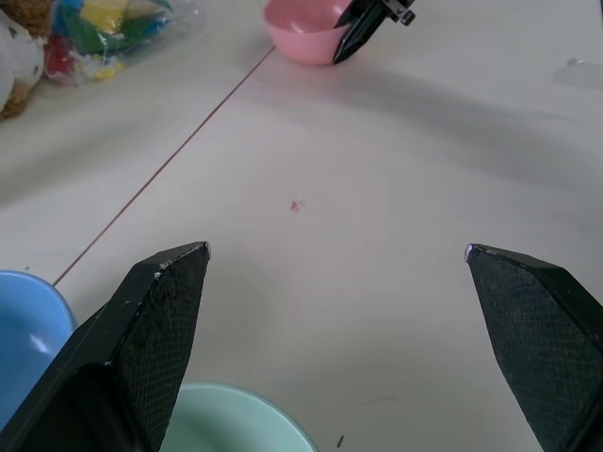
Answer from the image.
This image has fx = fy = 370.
Tell me whether the point at (566, 330) is closer to the camera than the point at (32, 48). Return a boolean.
Answer:
true
depth of the point at (282, 74)
(in mm) Digits only.
Answer:
395
From this vantage point, how far off is the point at (530, 364), in mm? Digits only.
Answer:
75
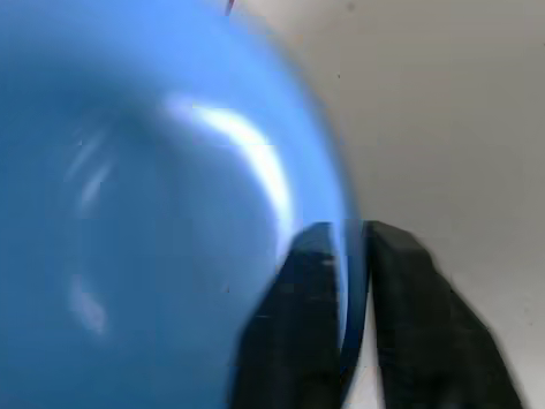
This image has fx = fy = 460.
Tell me whether the point at (57, 126) is closer to the camera than the point at (350, 264). Return a boolean.
Answer:
false
depth of the point at (199, 73)
(in mm) Digits only.
Answer:
120
From this vantage point, how far off is the point at (123, 65), in mm? Digits only.
Answer:
123
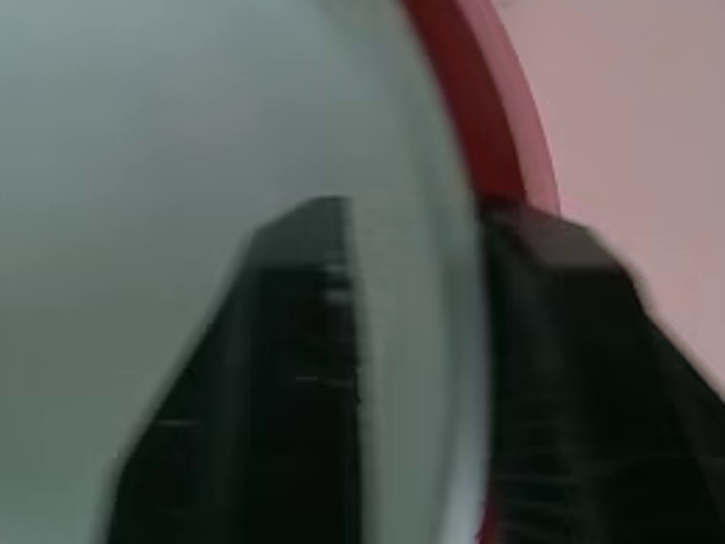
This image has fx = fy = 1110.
Tell me whether the point at (670, 124) is closer to the camera than the point at (18, 26). Return a boolean.
Answer:
false
depth of the point at (263, 333)
(in mm) Digits only.
Answer:
76
From this vantage point, how far off is the point at (54, 179), in mm? Digits only.
Answer:
129
